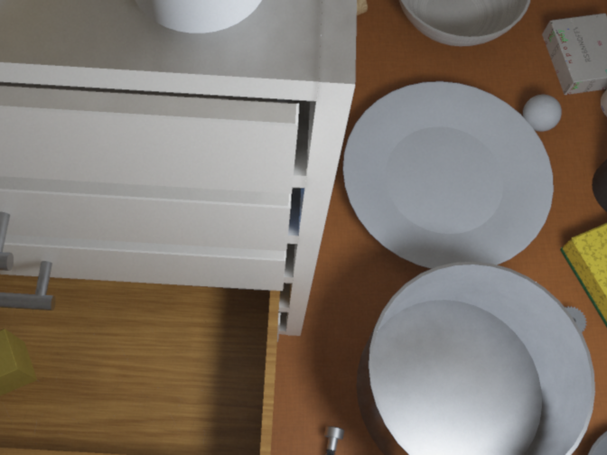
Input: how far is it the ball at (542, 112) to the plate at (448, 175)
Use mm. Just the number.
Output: 128
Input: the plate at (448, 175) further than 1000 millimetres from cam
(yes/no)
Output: No.
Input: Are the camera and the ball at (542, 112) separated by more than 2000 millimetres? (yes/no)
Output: No.
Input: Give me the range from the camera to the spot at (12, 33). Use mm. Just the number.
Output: 303
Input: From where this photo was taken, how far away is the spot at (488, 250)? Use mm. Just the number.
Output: 779
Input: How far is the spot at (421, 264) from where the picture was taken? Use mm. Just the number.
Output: 762
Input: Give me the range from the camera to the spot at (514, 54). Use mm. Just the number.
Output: 894
